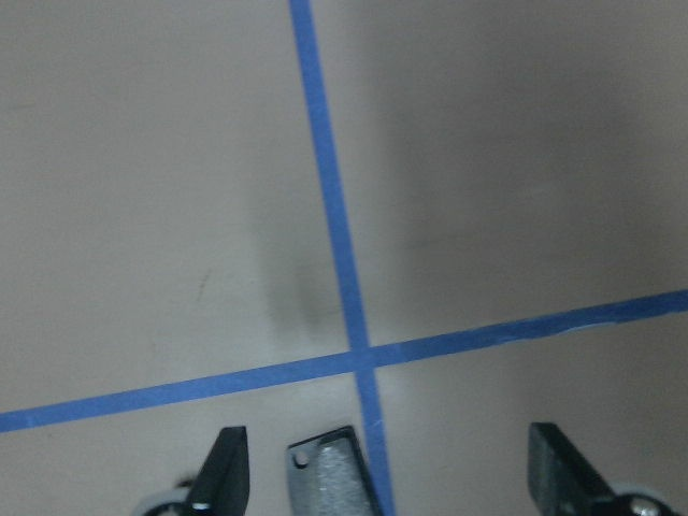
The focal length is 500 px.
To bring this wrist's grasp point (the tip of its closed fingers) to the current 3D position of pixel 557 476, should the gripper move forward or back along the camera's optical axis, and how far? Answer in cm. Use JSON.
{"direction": "back", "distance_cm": 3.3}

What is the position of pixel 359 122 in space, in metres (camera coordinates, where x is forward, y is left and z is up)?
(0.238, -0.006, 0.066)

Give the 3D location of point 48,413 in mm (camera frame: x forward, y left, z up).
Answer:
(250, 150, -77)

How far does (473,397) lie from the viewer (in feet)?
0.787

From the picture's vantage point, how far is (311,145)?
9.43 inches

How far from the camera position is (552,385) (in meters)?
0.238

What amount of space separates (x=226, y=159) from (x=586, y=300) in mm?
185

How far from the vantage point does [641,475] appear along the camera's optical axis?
237 mm

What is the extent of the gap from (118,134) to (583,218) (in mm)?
227

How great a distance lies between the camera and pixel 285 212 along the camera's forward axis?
241 millimetres

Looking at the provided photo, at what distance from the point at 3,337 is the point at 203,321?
0.103 meters

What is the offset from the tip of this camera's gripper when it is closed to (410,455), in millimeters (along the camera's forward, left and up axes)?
(82, -18, -38)

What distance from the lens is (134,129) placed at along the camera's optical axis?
0.799ft

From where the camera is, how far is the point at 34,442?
252 mm

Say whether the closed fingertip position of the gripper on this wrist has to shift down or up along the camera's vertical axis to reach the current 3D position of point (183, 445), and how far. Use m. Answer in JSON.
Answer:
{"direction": "down", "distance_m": 0.035}

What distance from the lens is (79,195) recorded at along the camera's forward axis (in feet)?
0.808

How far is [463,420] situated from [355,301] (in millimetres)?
78

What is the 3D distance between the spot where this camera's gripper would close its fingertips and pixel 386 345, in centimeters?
8.3

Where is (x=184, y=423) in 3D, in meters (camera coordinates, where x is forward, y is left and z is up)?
(0.247, 0.081, -0.081)

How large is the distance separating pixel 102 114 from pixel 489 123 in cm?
18.7

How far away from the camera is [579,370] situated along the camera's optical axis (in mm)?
237

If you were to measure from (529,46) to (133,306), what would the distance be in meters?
0.227
